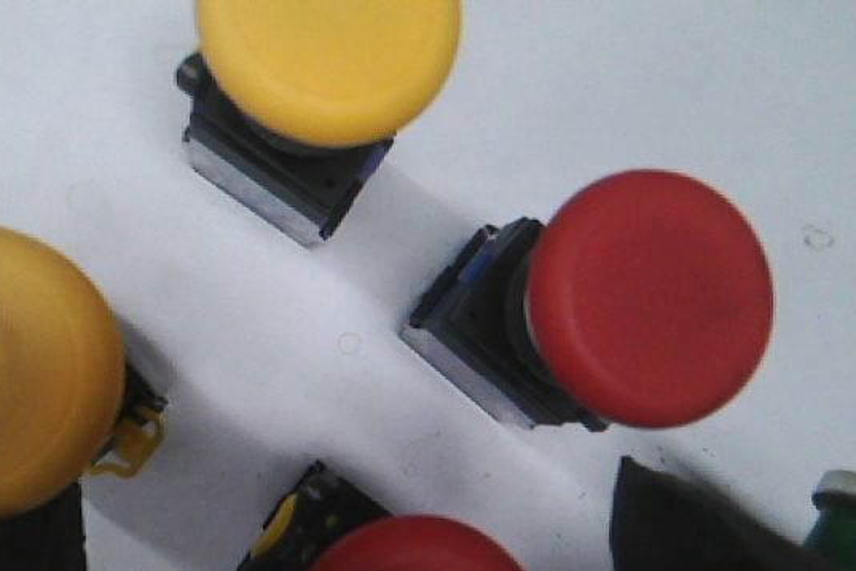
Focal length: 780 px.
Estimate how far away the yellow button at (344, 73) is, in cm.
11.0
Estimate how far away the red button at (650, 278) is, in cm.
11.6
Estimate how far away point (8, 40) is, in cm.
17.5
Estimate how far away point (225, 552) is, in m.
0.175
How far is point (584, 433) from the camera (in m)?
0.193
